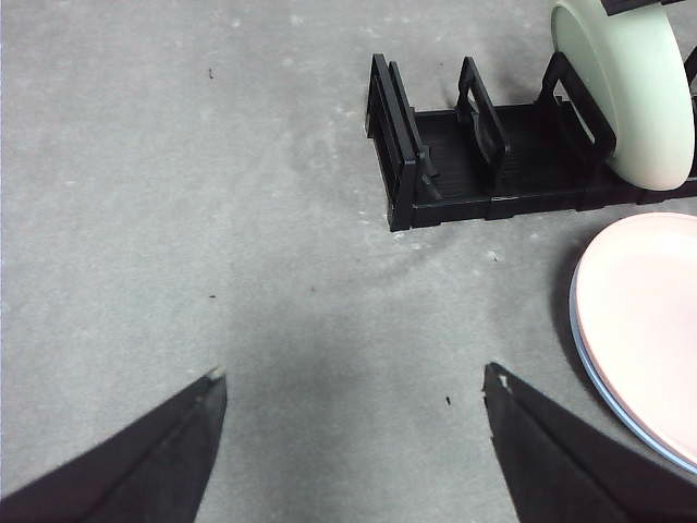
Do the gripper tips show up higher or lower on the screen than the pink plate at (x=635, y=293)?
The gripper tips are lower in the image.
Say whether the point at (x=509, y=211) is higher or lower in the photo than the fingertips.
The point at (x=509, y=211) is higher in the photo.
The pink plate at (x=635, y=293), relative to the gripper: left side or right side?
To reach the pink plate at (x=635, y=293), the hand has to go right.
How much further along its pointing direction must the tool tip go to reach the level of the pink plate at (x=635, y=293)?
The pink plate at (x=635, y=293) lies ahead of the gripper tips, along the gripper axis, by 9.2 in.
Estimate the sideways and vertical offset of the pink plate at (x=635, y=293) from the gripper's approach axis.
Aligning the claw with the pink plate at (x=635, y=293) in the gripper's own frame takes 8.1 in right and 3.2 in down.
